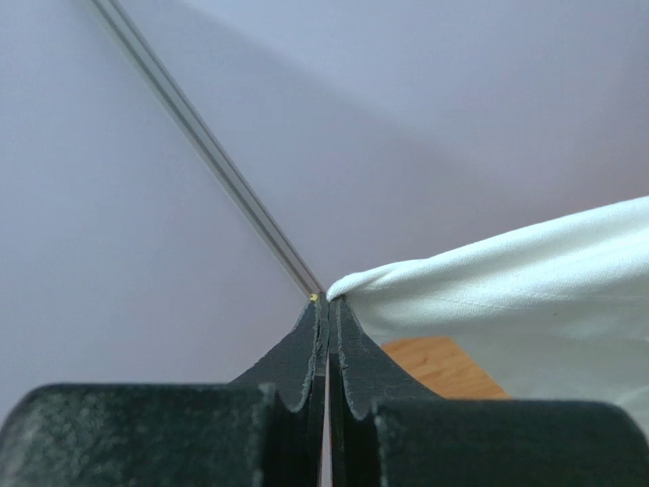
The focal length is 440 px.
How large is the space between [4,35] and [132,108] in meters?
0.169

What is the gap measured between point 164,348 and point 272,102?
0.412 metres

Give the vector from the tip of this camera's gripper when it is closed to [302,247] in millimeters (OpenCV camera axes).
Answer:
(-44, -13, 708)

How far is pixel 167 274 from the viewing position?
0.552 metres

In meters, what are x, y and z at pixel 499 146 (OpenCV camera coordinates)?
(0.290, -0.161, 0.723)

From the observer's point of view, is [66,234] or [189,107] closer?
[66,234]

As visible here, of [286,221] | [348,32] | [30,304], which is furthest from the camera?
[286,221]

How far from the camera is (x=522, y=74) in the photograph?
660mm

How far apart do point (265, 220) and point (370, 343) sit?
0.724m

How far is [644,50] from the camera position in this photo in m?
0.629

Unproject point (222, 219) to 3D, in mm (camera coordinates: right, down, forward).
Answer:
(-166, -39, 721)

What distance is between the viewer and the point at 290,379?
75mm

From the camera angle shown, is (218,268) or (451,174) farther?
(451,174)

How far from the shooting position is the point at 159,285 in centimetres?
53.3

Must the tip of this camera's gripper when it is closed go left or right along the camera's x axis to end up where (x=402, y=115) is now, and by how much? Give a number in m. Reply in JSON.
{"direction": "right", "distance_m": 0.124}

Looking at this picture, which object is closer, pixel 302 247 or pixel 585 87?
pixel 585 87

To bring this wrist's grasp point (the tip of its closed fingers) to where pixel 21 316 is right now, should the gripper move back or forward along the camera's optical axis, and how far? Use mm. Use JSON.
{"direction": "forward", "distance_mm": 238}

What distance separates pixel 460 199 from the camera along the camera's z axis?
78.1cm

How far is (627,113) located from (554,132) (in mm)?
109

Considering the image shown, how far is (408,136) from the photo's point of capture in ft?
2.376

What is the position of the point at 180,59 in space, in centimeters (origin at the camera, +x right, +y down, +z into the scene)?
(-22.1, -28.2, 67.7)

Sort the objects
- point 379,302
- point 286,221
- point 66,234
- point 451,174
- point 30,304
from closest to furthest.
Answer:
point 379,302, point 30,304, point 66,234, point 451,174, point 286,221

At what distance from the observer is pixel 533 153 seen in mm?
726

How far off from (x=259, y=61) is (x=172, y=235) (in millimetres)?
297

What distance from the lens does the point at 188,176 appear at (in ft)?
2.243

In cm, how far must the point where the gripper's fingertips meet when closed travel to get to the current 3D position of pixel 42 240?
38.3

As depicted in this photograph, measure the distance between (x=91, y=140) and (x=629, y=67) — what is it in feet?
2.475
